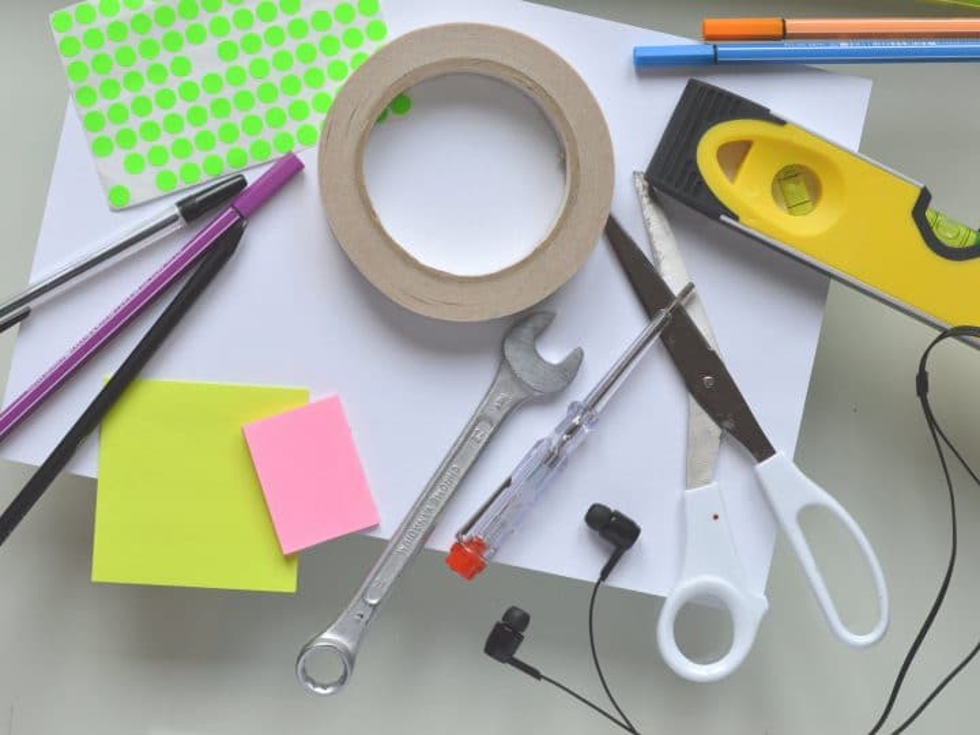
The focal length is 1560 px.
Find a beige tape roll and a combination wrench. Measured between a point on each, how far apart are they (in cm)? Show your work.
Beige tape roll: pixel (515, 72), depth ≈ 57.3 cm
Combination wrench: pixel (441, 489), depth ≈ 58.6 cm
Offset across the image ≈ 15.6 cm
Depth offset = 58.6 - 57.3 = 1.3 cm
Total distance = √(offset across the image² + depth offset²) = √(15.6² + 1.3²) = 15.7 cm
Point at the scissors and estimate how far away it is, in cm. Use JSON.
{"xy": [704, 452], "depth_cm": 59.1}
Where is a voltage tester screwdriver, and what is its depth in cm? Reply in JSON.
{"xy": [547, 460], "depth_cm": 58.5}
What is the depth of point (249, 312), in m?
0.592
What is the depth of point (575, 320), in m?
0.595
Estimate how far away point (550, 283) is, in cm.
57.6
